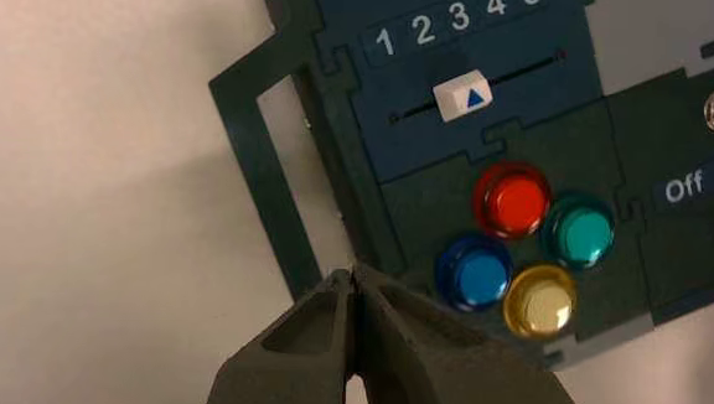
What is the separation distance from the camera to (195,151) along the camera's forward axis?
0.854 ft

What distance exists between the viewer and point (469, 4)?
206mm

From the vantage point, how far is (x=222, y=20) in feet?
0.821

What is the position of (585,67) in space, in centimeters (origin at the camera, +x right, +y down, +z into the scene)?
(9.1, -5.4, 22.2)

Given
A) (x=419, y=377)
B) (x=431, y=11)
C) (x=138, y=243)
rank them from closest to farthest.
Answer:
1. (x=419, y=377)
2. (x=431, y=11)
3. (x=138, y=243)

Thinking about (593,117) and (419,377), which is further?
(593,117)

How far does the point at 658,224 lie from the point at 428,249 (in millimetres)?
104

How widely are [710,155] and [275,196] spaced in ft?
0.615

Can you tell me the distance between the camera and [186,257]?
270 mm

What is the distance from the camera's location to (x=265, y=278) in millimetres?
281

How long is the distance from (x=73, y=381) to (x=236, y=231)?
118 mm

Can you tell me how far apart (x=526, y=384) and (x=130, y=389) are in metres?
0.260

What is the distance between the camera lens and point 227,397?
73 millimetres

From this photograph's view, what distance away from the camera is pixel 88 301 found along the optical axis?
0.264 meters

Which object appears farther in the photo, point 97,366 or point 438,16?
point 97,366

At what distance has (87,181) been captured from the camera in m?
0.252

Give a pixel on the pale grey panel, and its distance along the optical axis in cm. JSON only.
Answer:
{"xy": [660, 14], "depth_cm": 22.4}

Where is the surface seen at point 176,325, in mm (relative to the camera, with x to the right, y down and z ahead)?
(-95, 65, 276)
